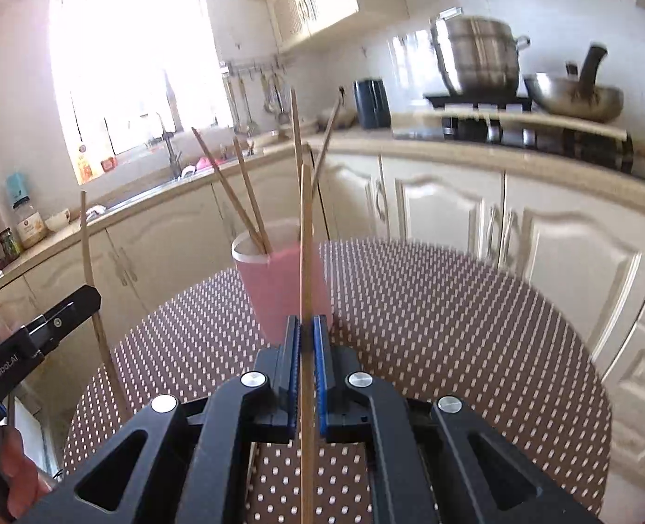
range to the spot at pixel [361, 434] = 7 centimetres
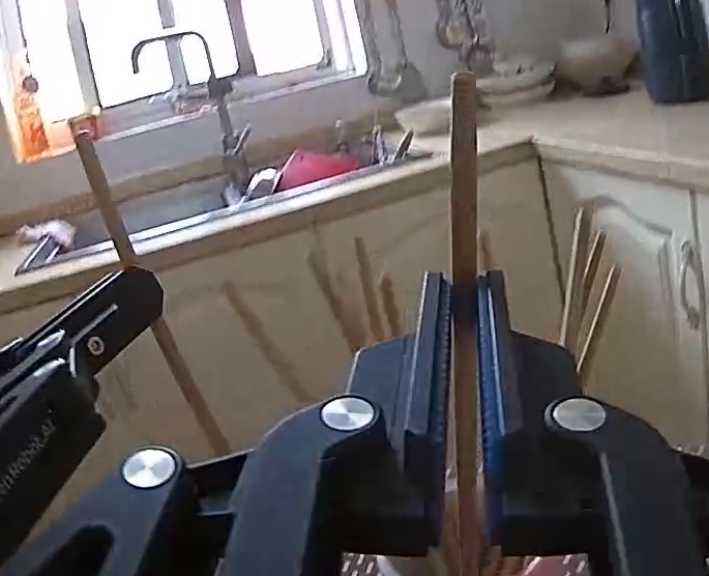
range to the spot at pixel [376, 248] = 110 centimetres
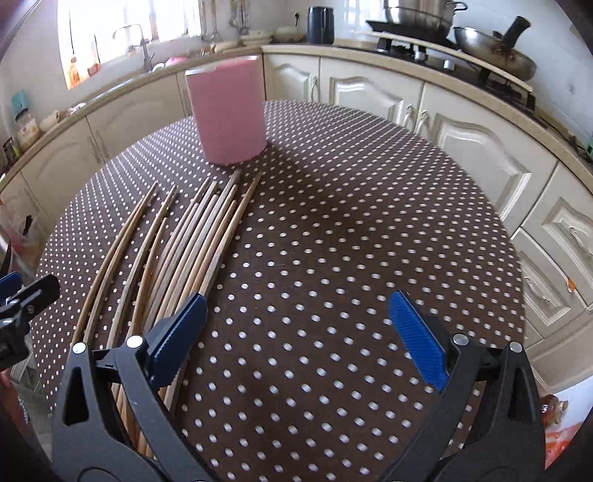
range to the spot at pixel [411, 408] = 8 centimetres
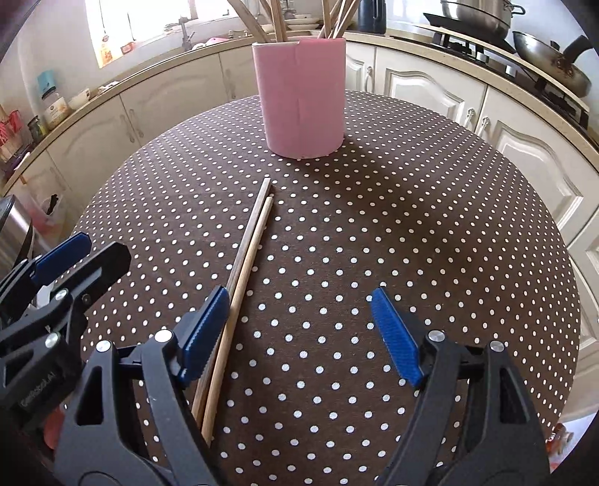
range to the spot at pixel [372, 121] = 26 centimetres
